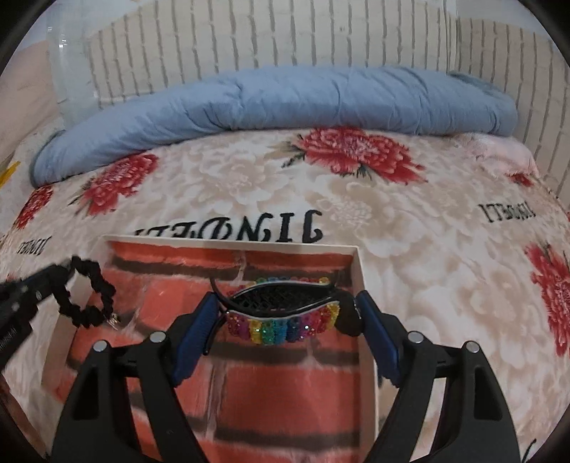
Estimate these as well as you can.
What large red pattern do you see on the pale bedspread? It has large red flowers printed on it.
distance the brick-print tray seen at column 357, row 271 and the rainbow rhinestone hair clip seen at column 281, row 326 12.4 cm.
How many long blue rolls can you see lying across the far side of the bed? There is one long blue roll.
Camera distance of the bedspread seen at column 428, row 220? 26.3 cm.
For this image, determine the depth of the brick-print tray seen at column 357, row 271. 20.0 cm.
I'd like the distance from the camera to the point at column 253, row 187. 33.2 cm.
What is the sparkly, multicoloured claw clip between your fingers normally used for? Holding hair in place.
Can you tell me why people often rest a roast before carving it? Resting lets the juices settle, so less runs out when the meat is cut.
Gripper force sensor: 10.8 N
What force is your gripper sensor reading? My gripper force sensor is reading 10.8 N.
